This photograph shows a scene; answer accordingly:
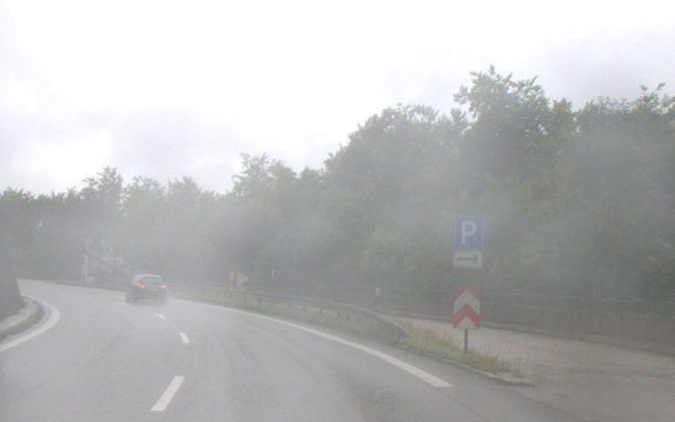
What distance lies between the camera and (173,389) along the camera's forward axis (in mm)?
19559

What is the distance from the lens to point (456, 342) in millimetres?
26627

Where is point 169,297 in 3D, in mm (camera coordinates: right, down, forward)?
(-8797, 4294, 73102)

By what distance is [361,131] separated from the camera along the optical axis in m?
26.8

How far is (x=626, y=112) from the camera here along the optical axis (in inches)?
2211

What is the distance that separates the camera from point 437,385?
26621 mm

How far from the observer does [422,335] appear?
26.7 metres

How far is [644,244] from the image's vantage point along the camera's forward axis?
55.7 m

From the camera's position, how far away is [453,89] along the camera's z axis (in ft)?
87.6

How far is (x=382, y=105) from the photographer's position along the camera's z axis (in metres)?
26.7

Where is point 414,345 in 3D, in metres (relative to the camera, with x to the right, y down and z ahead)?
(1.50, 2.47, 26.79)
